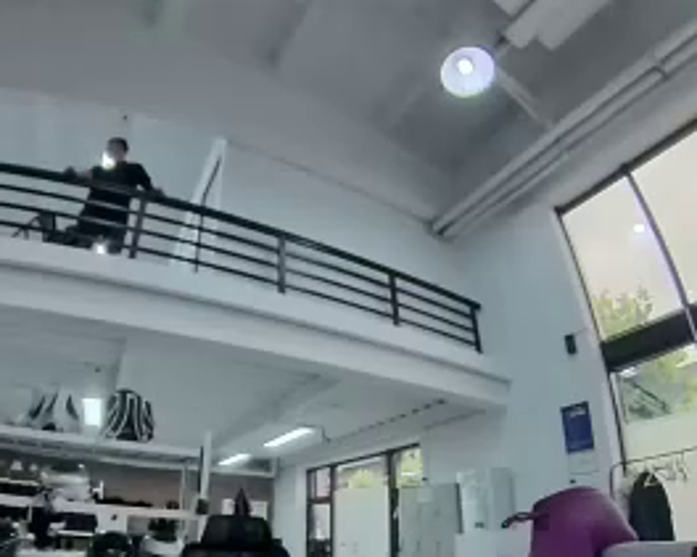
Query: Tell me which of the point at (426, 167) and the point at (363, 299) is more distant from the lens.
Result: point at (426, 167)
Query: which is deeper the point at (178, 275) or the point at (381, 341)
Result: point at (381, 341)
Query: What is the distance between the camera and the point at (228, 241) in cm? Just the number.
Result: 346
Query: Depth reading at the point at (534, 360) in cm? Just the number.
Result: 410
